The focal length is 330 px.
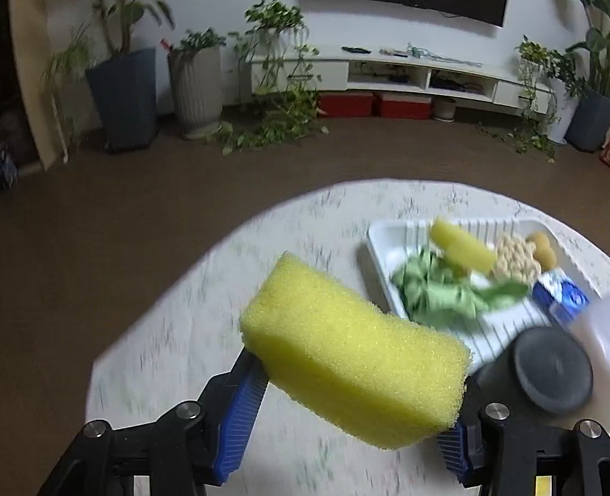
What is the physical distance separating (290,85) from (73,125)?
1.435m

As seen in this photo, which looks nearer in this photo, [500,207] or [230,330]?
[230,330]

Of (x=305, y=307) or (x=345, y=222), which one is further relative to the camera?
(x=345, y=222)

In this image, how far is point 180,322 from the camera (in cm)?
29.8

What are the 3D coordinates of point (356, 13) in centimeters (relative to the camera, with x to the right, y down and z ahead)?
(25.7, -138.4, 159.4)

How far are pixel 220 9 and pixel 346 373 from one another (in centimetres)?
198.0

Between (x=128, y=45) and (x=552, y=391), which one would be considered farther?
(x=128, y=45)

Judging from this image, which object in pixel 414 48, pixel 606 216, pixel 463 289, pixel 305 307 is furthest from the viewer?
pixel 414 48

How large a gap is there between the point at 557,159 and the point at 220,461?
244.2 cm

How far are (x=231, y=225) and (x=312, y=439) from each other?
1000 millimetres

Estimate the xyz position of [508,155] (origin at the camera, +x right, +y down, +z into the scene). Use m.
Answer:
(1.174, -0.561, 1.642)

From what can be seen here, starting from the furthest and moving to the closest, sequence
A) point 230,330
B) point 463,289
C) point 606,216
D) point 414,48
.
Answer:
point 414,48 > point 606,216 > point 230,330 > point 463,289

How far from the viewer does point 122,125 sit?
151.6 centimetres

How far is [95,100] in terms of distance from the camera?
1.364m

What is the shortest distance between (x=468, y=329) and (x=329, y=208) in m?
0.230

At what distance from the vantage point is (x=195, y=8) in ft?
4.632

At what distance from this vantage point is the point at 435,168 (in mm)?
1460

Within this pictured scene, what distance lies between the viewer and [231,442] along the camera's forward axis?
0.238ft

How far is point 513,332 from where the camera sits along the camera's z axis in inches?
11.06

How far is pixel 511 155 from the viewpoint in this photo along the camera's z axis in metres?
1.643

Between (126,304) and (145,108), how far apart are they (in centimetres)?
115.2

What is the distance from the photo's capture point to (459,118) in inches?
78.98

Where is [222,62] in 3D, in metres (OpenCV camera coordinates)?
(-0.475, -1.016, 1.599)
